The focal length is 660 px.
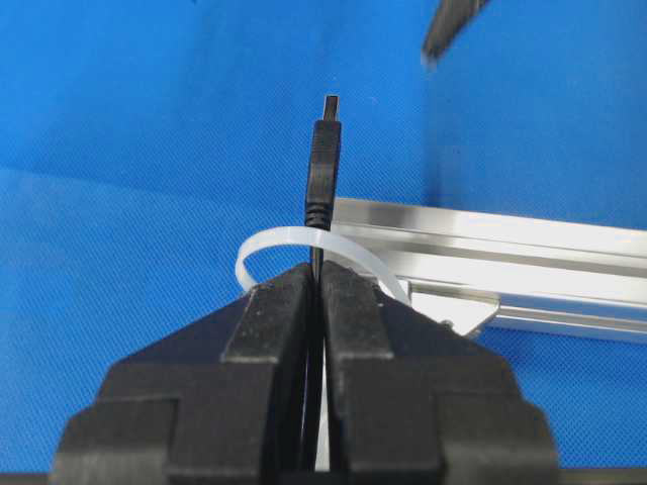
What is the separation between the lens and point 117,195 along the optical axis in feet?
0.826

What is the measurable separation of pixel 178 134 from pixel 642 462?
0.206m

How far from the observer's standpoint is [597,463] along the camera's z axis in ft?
0.691

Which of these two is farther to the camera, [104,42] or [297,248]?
[104,42]

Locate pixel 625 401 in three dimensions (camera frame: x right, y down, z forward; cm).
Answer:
(10.3, 5.1, 22.1)

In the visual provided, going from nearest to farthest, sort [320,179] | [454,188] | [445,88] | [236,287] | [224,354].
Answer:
1. [224,354]
2. [320,179]
3. [236,287]
4. [454,188]
5. [445,88]

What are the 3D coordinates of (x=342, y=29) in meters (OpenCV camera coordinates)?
(0.011, -0.102, 0.301)

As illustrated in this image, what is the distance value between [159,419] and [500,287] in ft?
0.488

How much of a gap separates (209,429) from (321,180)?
8.6 centimetres

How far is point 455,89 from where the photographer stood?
0.939 ft

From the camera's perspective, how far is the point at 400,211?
219 mm

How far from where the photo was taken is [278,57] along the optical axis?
291mm

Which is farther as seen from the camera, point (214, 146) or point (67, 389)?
point (214, 146)

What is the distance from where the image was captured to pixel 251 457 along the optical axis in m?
0.079

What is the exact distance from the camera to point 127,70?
0.931 feet

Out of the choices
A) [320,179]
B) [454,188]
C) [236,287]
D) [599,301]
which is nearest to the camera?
[320,179]

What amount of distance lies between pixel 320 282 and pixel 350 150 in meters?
0.138

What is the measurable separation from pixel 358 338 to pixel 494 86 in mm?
216

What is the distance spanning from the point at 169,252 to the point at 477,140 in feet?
0.437

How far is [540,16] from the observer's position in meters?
0.311

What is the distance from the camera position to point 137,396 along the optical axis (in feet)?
0.270

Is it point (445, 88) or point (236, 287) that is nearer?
point (236, 287)

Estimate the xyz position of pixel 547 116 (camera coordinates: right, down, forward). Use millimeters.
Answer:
(98, -58, 281)
